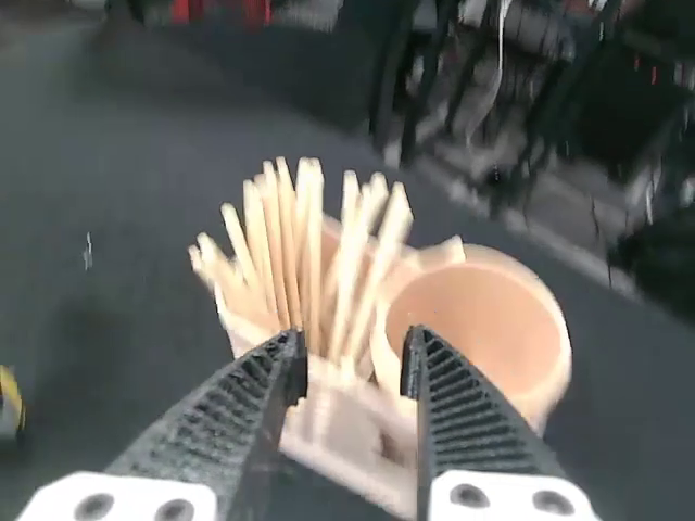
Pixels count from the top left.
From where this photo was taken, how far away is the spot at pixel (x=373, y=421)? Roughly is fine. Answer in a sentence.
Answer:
The spot at pixel (x=373, y=421) sits 24 cm from the camera.
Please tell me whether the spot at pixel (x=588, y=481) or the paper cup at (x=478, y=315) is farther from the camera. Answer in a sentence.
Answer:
Between the paper cup at (x=478, y=315) and the spot at pixel (x=588, y=481), the one that lies farther from the camera is the spot at pixel (x=588, y=481).
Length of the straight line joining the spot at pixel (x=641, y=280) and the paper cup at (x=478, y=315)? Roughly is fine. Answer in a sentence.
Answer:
A straight line from the spot at pixel (x=641, y=280) to the paper cup at (x=478, y=315) would be 126 cm long.
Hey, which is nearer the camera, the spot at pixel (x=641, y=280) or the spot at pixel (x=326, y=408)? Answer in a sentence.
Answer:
Of the spot at pixel (x=641, y=280) and the spot at pixel (x=326, y=408), the one in front from the camera's view is the spot at pixel (x=326, y=408).
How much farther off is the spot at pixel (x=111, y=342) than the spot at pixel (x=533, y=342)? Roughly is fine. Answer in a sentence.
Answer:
Seen from the camera, the spot at pixel (x=111, y=342) lies further off than the spot at pixel (x=533, y=342) by about 14 cm.
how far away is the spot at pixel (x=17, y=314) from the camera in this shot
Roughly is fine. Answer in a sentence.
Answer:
The picture puts the spot at pixel (x=17, y=314) at a depth of 36 cm.
